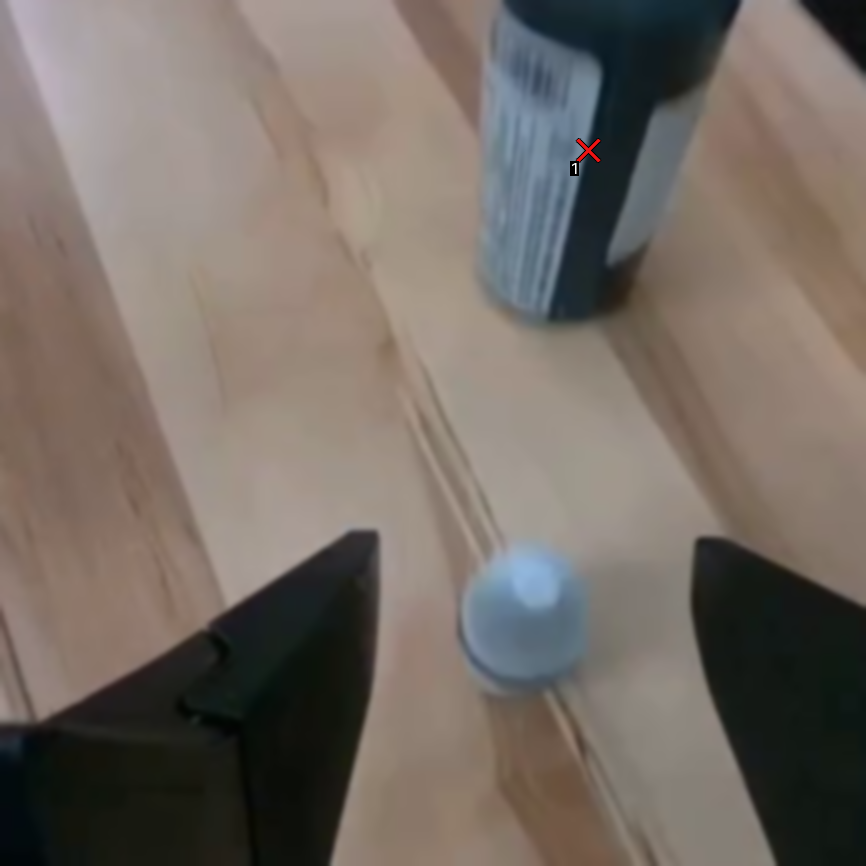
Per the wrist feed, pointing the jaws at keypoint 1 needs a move up.
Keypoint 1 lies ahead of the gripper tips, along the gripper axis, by 26 millimeters.
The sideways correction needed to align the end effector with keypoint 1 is 6 millimeters right.
